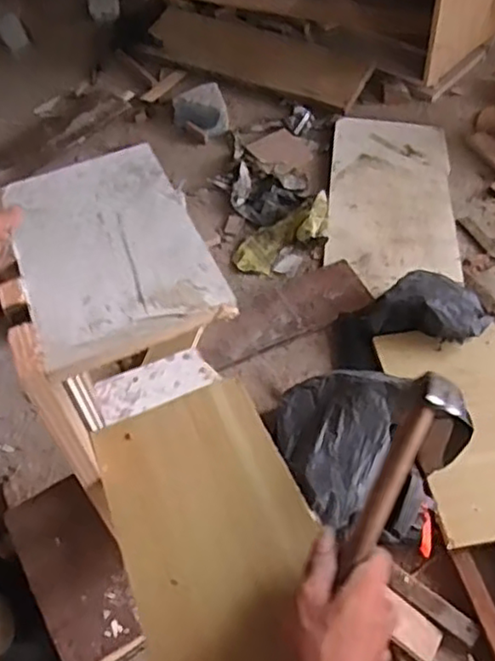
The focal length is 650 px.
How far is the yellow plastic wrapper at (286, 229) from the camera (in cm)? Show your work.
Edges: (233, 266), (328, 206)
Physical span ≈ 23.3 cm
Apparent span = √((328 - 233)² + (266 - 206)²) = 112 px
Distance from the camera = focal length · physical span / apparent span = 650 · 23.3 / 112 = 135.2 cm
